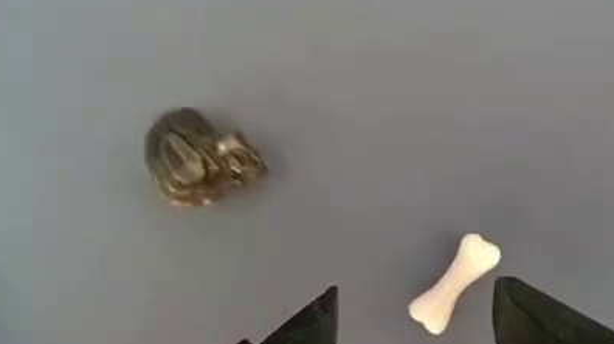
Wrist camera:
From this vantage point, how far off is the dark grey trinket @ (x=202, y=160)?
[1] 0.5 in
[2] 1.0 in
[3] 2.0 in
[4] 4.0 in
4

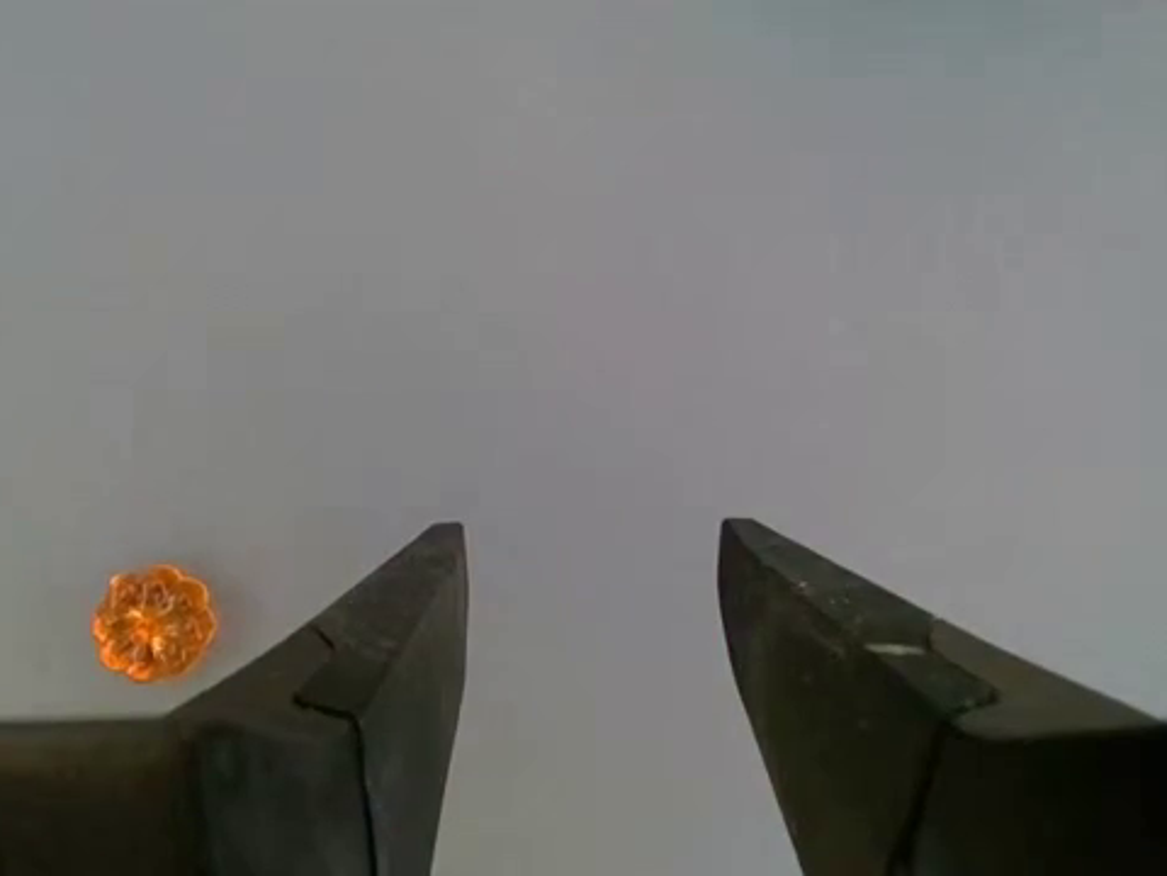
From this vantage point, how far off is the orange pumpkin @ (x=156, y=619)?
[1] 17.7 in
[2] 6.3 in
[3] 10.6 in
2

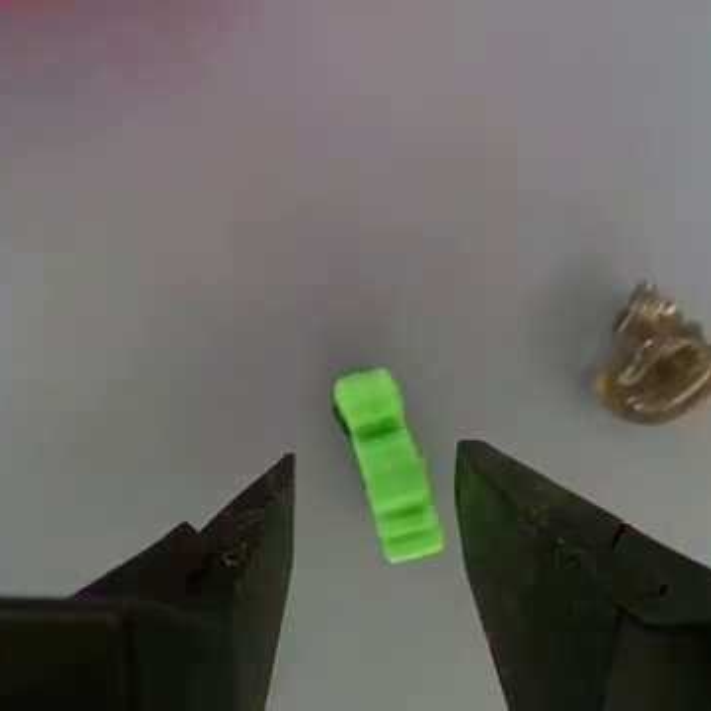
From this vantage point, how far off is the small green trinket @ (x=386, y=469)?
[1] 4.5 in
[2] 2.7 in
1

